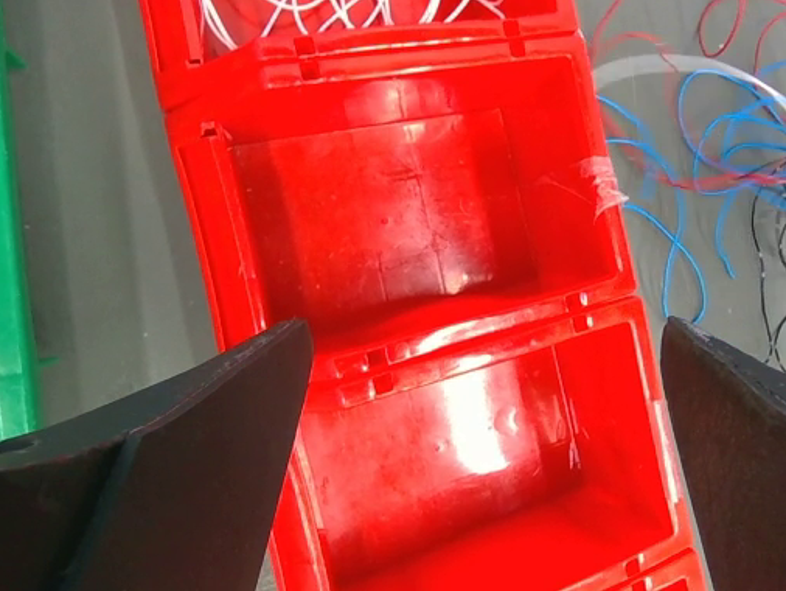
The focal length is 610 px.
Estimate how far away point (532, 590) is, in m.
0.257
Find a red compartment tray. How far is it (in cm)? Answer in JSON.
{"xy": [407, 226], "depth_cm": 31.8}
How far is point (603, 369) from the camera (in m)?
0.295
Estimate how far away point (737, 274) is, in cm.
39.9
